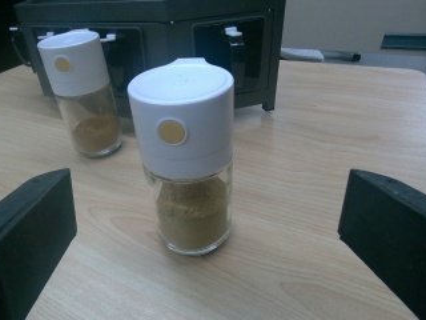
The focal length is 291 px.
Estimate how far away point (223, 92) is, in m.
0.15
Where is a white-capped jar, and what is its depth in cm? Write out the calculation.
Pixel: (188, 156)
Edges: (141, 156), (232, 156)
Size in the image = 232 - 141 = 91 px
Real size: about 5.6 cm
Distance = focal length * real size / size in the image = 291 * 5.6 / 91 = 17.9 cm
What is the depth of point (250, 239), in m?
0.24
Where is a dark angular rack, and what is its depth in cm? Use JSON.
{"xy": [165, 32], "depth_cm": 30.4}
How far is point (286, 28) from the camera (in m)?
1.60
